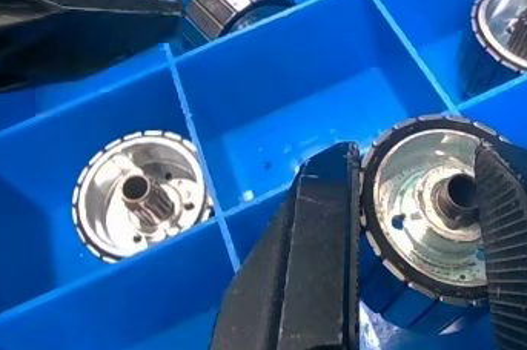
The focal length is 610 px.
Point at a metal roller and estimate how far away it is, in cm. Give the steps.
Pixel: (142, 191)
Endpoints: (74, 221), (200, 161)
Size in the image = sqrt((200 - 74)^2 + (221 - 161)^2) = 140 px
Actual size ≈ 3.3 cm
Depth = focal length * actual size / size in the image = 610 * 3.3 / 140 = 14.4 cm
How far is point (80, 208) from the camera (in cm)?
14.7
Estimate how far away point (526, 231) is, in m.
0.075
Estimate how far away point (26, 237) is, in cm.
15.4
